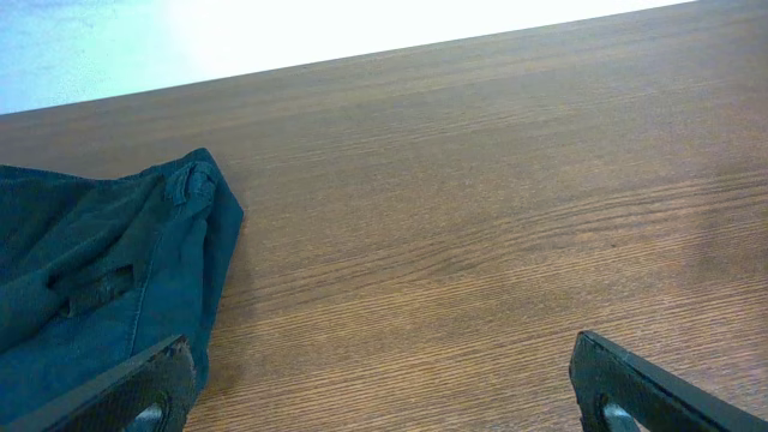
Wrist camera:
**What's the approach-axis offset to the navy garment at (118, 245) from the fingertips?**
147 millimetres

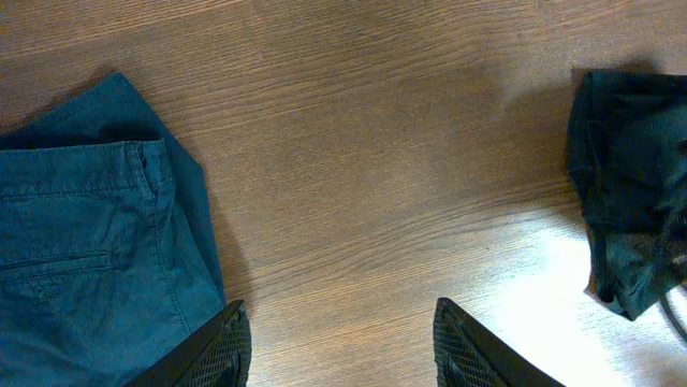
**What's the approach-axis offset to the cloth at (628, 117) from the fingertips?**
245 millimetres

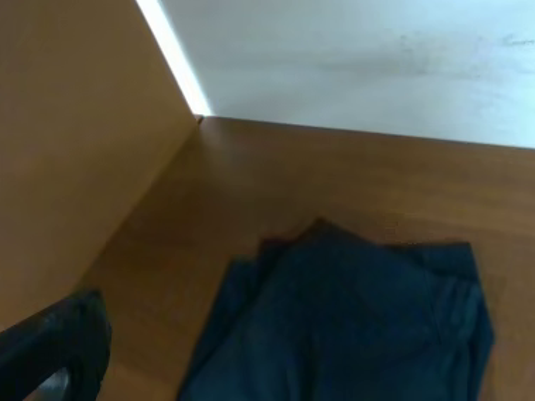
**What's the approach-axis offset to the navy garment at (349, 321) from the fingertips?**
274 millimetres

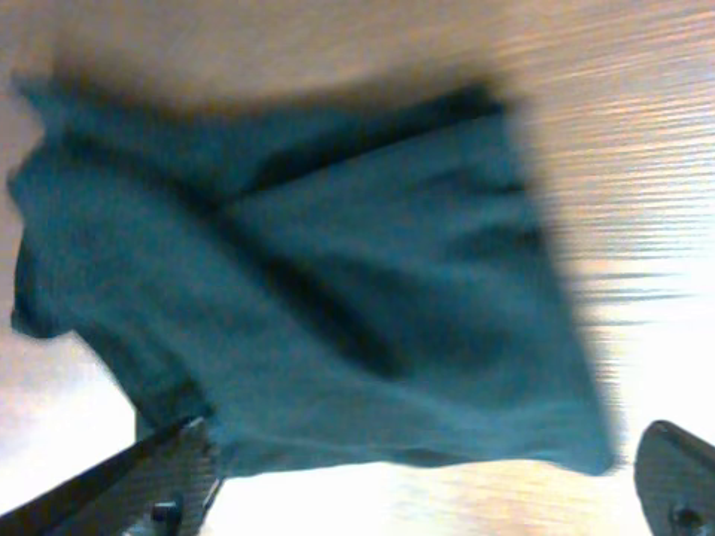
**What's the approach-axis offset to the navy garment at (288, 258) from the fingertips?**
124 millimetres

